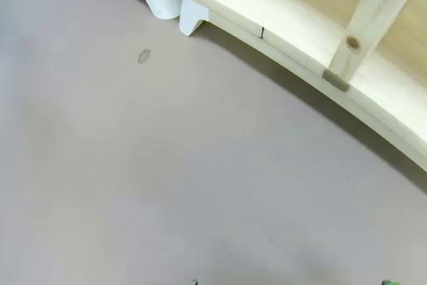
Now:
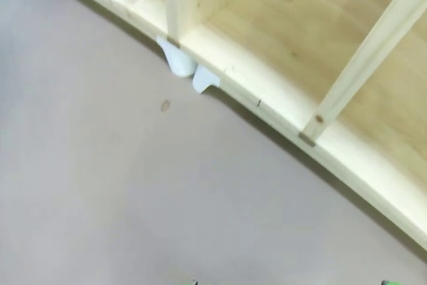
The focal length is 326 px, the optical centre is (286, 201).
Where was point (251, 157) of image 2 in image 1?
[258, 114]
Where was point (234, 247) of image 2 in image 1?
[235, 241]
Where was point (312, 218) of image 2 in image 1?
[347, 198]
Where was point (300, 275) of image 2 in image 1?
[331, 279]
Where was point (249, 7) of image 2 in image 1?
out of view
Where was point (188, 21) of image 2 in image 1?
out of view
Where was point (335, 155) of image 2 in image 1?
[378, 103]
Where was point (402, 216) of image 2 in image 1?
out of view
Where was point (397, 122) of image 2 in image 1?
out of view
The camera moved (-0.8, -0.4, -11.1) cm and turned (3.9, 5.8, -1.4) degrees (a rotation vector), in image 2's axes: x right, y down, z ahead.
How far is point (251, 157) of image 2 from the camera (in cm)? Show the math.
In image 1: (258, 114)
Lens distortion: small
Corrected for the turn = (258, 114) rotated by (-3.9, -5.8, 1.4) degrees = (227, 135)
Disparity in x = 227 - 251 = -24 px
Pixels from centre = 227 - 286 = -59 px
Depth = (focal length * move right - pixels from centre * move ahead) / disparity = (326 * (-0.8) - (-59) * (-11.1)) / (-24) = (-260.8 - 654.9) / (-24) = -915.7 / (-24) = 38.2 cm
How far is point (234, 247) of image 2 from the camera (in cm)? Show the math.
In image 1: (235, 241)
Lens distortion: small
Corrected for the turn = (235, 241) rotated by (-3.9, -5.8, 1.4) degrees = (198, 263)
Disparity in x = 198 - 234 = -36 px
Pixels from centre = 198 - 286 = -88 px
Depth = (focal length * move right - pixels from centre * move ahead) / disparity = (326 * (-0.8) - (-88) * (-11.1)) / (-36) = (-260.8 - 976.8) / (-36) = -1237.6 / (-36) = 34.4 cm
